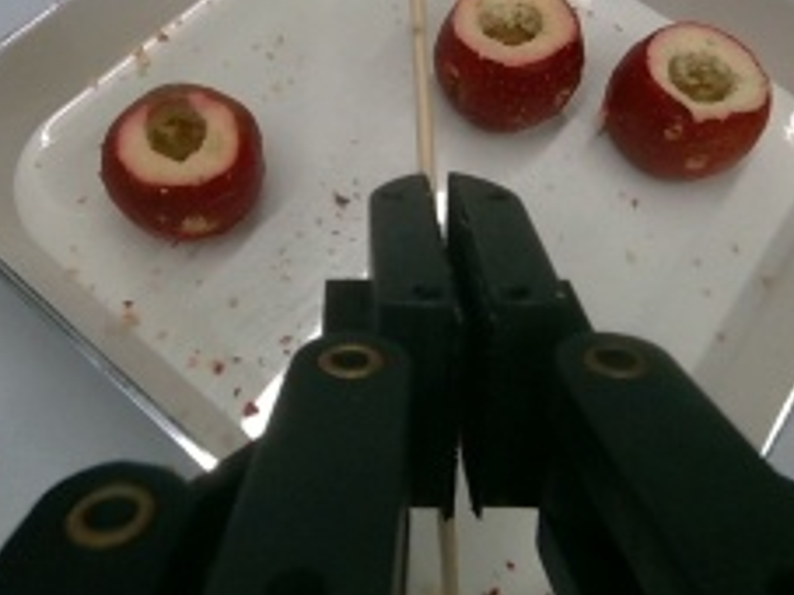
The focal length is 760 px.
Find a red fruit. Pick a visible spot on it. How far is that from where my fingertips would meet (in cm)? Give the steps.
Where the fingertips would meet: pixel (425, 246), depth ≈ 11.4 cm
Red fruit: pixel (183, 145), depth ≈ 13.9 cm
Ahead = object depth - fingertip depth = 13.9 - 11.4 = 2.5 cm
Right of the fingertips ≈ -4.2 cm
Down from the fingertips ≈ -1.7 cm
Distance = sqrt(ahead^2 + right^2 + down^2) = sqrt(2.5^2 + (-4.2)^2 + (-1.7)^2) = 5.2 cm
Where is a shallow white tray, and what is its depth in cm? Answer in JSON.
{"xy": [250, 5], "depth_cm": 17.4}
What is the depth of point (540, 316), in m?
0.074
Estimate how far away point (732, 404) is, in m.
0.136
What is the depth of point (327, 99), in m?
0.162
